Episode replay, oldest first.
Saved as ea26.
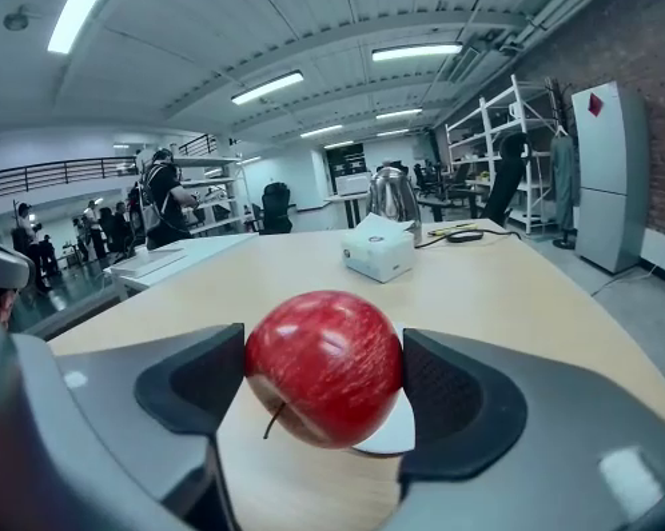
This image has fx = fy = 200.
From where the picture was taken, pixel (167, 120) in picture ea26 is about 2.34 metres away.
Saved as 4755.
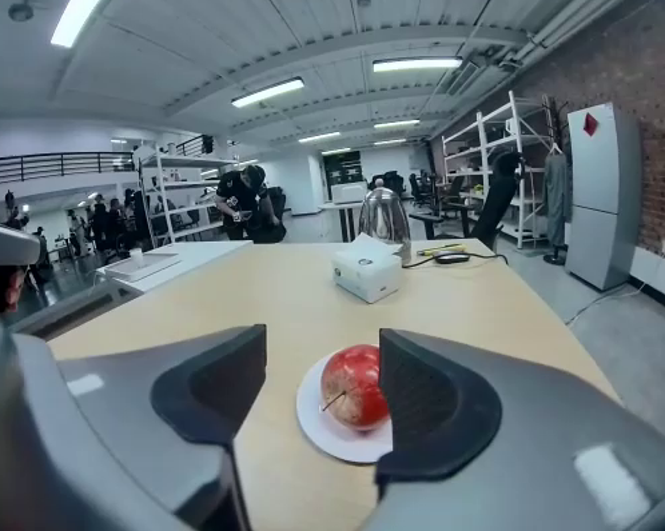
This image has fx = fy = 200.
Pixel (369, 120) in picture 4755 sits 4.23 metres from the camera.
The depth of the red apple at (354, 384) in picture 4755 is 0.16 metres.
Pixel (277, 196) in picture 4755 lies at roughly 2.78 metres from the camera.
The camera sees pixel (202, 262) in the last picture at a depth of 0.74 metres.
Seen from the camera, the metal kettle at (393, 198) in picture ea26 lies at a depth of 0.46 metres.
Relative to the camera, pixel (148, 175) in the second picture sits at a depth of 2.37 metres.
